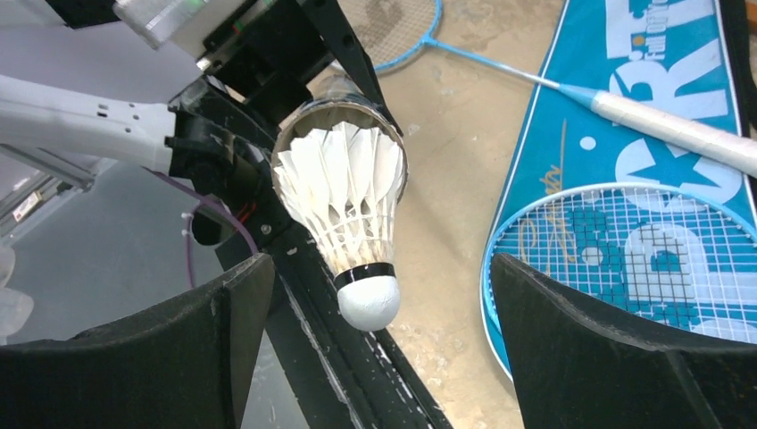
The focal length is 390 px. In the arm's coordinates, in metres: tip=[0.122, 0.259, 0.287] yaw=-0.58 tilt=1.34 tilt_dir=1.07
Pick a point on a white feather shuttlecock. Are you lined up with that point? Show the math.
White feather shuttlecock: at (340, 172)
Where the gripper would land if lowered straight down: (393, 270)
Offset right in the image ~ -0.017 m
Offset up in the image ~ 0.038 m
Image right, in the arm's axes = (cos(yaw), sin(yaw)) = (cos(-0.58), sin(-0.58)) = (0.836, -0.548)
Image up, in the arm's axes = (-sin(yaw), cos(yaw)) = (0.548, 0.836)
Move = offset right * image right + offset up * image up = -0.017 * (0.836, -0.548) + 0.038 * (0.548, 0.836) = (0.007, 0.041) m
Goal = tip + move = (0.122, 0.259) + (0.007, 0.041) = (0.129, 0.300) m
Length of the move = sqrt(0.007**2 + 0.041**2) = 0.042 m
Lined up (within 0.02 m)? 0.042 >= 0.02, so no
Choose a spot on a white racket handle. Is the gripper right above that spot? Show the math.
White racket handle: at (719, 145)
Where the gripper would land if lowered straight down: (393, 270)
Offset right in the image ~ 0.245 m
Offset up in the image ~ 0.164 m
Image right, in the arm's axes = (cos(yaw), sin(yaw)) = (cos(-0.58), sin(-0.58)) = (0.836, -0.548)
Image up, in the arm's axes = (-sin(yaw), cos(yaw)) = (0.548, 0.836)
Move = offset right * image right + offset up * image up = 0.245 * (0.836, -0.548) + 0.164 * (0.548, 0.836) = (0.295, 0.003) m
Goal = tip + move = (0.122, 0.259) + (0.295, 0.003) = (0.417, 0.262) m
Length of the move = sqrt(0.295**2 + 0.003**2) = 0.295 m
Lined up (within 0.02 m)? 0.295 >= 0.02, so no
